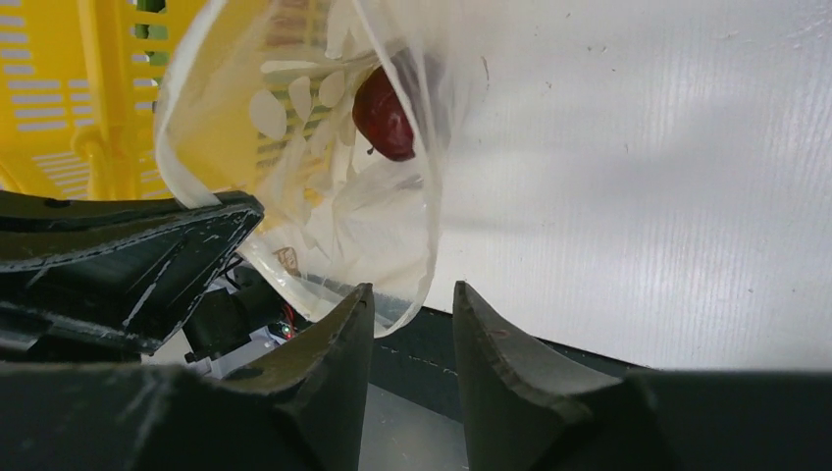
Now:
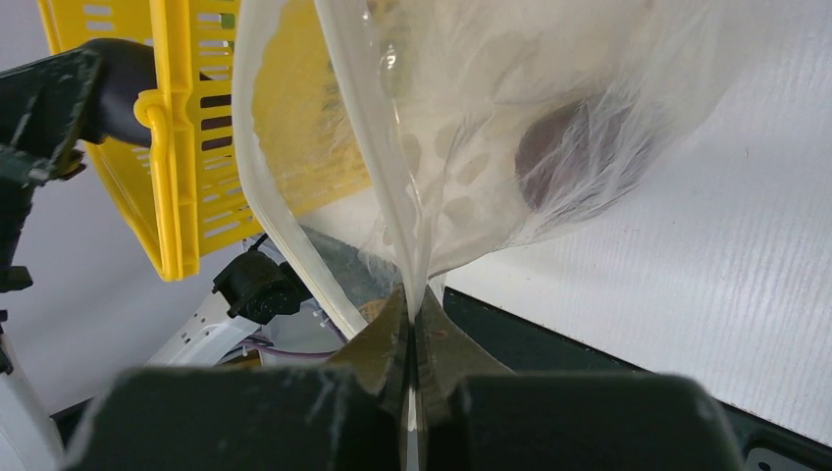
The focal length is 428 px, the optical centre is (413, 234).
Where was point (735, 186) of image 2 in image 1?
[622, 176]
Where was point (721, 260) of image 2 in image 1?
[620, 240]
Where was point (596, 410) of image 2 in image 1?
on the gripper
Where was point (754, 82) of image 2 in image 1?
[623, 90]
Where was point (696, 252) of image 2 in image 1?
[600, 236]
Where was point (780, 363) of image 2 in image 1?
[677, 322]
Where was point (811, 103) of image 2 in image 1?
[665, 104]
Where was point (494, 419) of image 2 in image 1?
on the gripper
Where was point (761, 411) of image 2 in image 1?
[669, 367]
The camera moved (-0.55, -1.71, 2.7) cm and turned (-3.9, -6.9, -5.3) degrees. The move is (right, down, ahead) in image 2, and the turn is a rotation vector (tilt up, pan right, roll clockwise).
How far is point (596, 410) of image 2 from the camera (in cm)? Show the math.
In image 1: it moves with the camera, so can't triangulate
Depth ≈ 3.2 cm
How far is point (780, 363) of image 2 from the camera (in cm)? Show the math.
In image 1: (677, 322)
Lens distortion: too large to triangulate
Depth ≈ 26.3 cm
